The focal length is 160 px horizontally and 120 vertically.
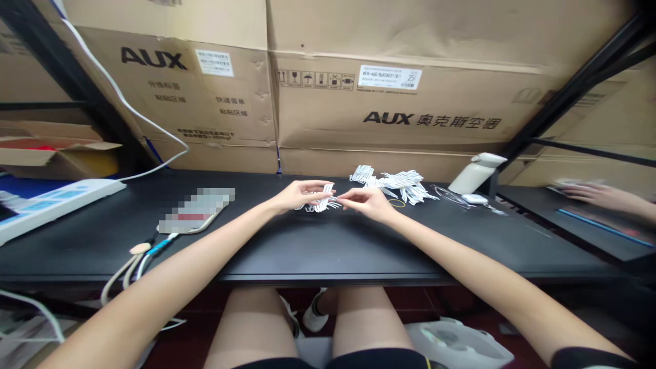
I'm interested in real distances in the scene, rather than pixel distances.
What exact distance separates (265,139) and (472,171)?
644 mm

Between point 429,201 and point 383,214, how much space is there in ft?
0.891

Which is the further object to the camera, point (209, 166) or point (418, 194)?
point (209, 166)

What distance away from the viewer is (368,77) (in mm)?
372

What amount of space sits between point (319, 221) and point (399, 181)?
0.872ft

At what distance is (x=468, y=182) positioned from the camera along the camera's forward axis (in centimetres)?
52.3

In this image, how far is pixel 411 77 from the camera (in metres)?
0.375

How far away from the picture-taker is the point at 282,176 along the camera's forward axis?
56.6 centimetres

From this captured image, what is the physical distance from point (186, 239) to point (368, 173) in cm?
49.0

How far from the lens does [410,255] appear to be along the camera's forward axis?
0.292m

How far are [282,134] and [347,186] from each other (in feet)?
0.964

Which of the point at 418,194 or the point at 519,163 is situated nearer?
the point at 418,194

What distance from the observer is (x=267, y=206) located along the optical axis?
0.924ft

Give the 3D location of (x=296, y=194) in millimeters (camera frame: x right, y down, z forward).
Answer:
(-59, 23, 306)

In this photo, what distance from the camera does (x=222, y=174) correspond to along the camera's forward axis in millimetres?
557

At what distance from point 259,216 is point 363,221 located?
0.233 meters

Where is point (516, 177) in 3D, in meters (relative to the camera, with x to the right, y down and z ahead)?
(0.739, -0.042, 0.627)

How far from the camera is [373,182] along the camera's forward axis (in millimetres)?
477

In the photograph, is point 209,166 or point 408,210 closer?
point 408,210

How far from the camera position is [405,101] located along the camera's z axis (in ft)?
1.330

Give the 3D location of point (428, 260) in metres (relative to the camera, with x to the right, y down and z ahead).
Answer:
(0.183, 0.181, 0.292)
